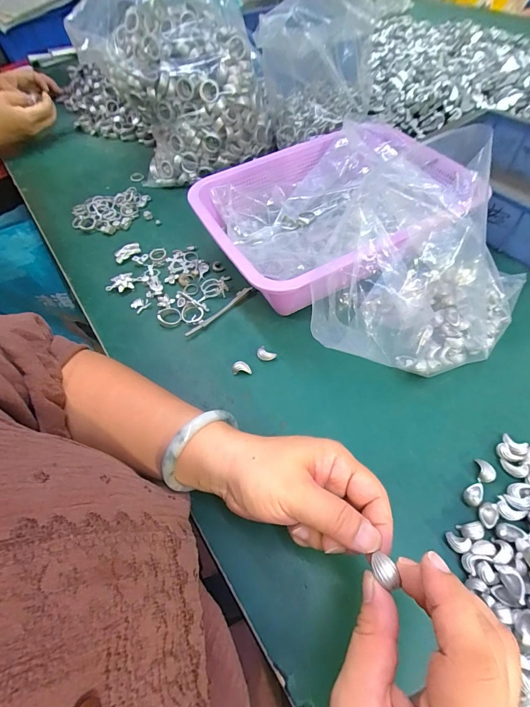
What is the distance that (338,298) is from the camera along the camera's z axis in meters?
0.316

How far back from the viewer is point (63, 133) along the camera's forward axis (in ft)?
2.234

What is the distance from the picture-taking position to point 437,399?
1.097 feet

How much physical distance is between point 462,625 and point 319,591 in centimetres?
14.4

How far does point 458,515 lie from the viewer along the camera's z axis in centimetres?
27.6

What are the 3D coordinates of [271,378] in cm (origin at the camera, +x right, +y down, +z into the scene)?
(0.6, 2.6, 36.4)

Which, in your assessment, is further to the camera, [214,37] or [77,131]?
[77,131]

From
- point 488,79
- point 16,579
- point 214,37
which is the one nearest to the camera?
point 16,579

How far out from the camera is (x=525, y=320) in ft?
1.238

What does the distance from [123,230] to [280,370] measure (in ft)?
1.088

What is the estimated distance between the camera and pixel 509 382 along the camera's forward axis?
338 mm

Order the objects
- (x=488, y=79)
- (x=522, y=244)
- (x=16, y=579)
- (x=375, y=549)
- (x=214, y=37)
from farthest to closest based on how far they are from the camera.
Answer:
(x=488, y=79)
(x=214, y=37)
(x=522, y=244)
(x=375, y=549)
(x=16, y=579)

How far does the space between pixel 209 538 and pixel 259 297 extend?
0.867 feet

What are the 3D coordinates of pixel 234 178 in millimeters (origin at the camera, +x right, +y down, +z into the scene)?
(-39, -222, 438)

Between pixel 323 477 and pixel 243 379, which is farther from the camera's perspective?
pixel 243 379

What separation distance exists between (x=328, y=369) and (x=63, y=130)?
2.394ft

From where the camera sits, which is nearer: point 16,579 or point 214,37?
point 16,579

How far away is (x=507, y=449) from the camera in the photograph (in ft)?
0.966

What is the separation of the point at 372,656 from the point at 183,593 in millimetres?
99

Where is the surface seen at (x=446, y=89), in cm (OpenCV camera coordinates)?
(31.6, -46.0, 60.1)

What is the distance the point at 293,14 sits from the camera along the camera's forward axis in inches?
17.24

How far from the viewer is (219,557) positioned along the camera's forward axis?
0.271 meters

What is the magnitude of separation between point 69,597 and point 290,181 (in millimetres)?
482
